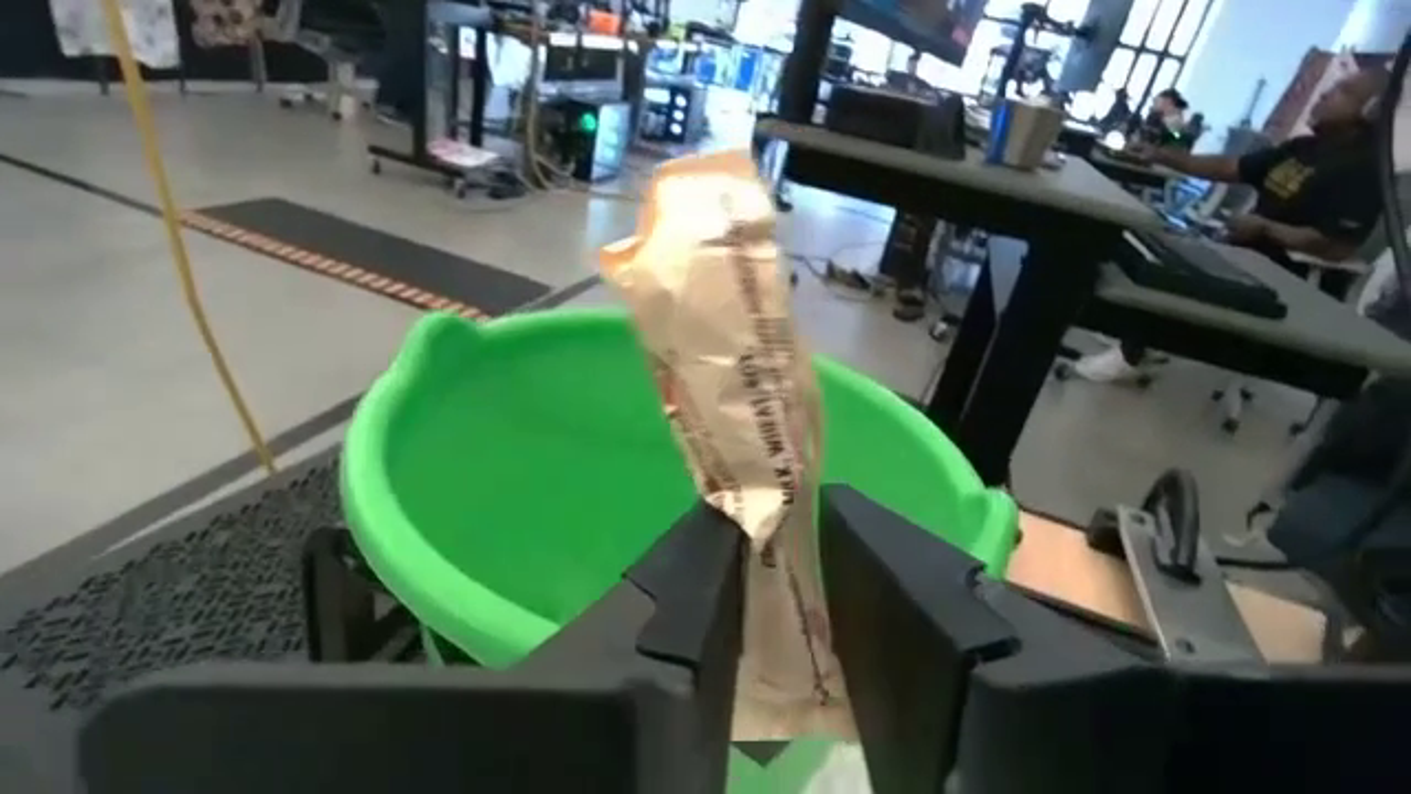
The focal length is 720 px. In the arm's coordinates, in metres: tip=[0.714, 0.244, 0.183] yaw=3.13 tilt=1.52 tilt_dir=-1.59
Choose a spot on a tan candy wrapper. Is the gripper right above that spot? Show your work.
Tan candy wrapper: at (730, 378)
Spot straight below the gripper: (777, 529)
Offset right in the image ~ -0.012 m
Offset up in the image ~ -0.005 m (measured parallel to the ground, though from here the point appears above the landing spot)
Image right, in the arm's axes = (cos(yaw), sin(yaw)) = (cos(3.13), sin(3.13)) = (-1.000, 0.012)
Image up, in the arm's axes = (-sin(yaw), cos(yaw)) = (-0.012, -1.000)
Move = offset right * image right + offset up * image up = -0.012 * (-1.000, 0.012) + (-0.005) * (-0.012, -1.000) = (0.012, 0.005) m
Goal = tip + move = (0.714, 0.244) + (0.012, 0.005) = (0.726, 0.249) m
Length of the move = sqrt(0.012**2 + 0.005**2) = 0.013 m
Lined up (within 0.02 m)? 0.013 < 0.02, so yes
